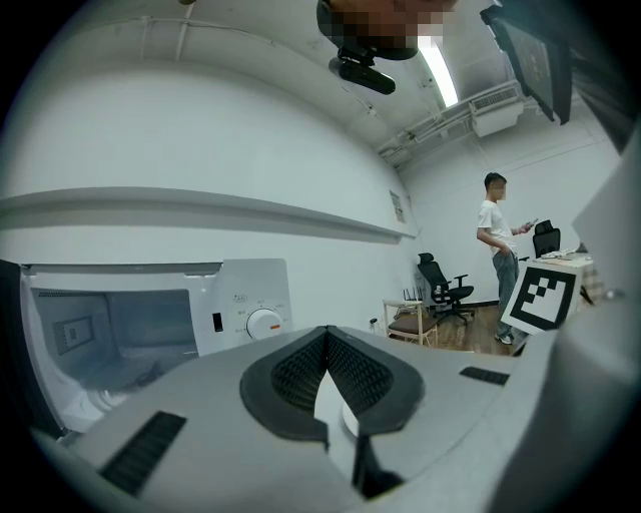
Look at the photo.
How far into the scene is the spot at [306, 285], counting from the camera? Answer in a sentence. Answer: The depth at the spot at [306, 285] is 105.1 centimeters.
Which of these two is further from the camera: the spot at [458, 311], the spot at [326, 282]? Answer in a sentence. Answer: Between the spot at [458, 311] and the spot at [326, 282], the more distant from the lens is the spot at [458, 311].
Work out how much farther the spot at [306, 288] lies from the camera than the spot at [260, 310] does. Answer in a sentence. Answer: The offset in depth of the spot at [306, 288] relative to the spot at [260, 310] is 89.6 centimeters.
Compute the depth of the spot at [395, 241] in camera coordinates. Answer in a sentence. Answer: The z-distance from the camera to the spot at [395, 241] is 214.1 centimeters.
What's the range from the camera to the spot at [357, 137]? Answer in a sentence. Answer: The spot at [357, 137] lies at roughly 186.1 centimeters from the camera.
